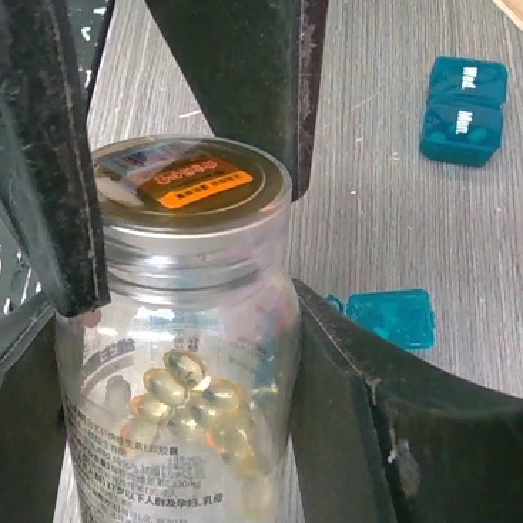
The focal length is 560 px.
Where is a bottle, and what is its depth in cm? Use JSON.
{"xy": [177, 374], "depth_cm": 9.7}
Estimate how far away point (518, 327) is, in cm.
28.4
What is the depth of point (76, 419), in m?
0.109
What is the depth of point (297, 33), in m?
0.090
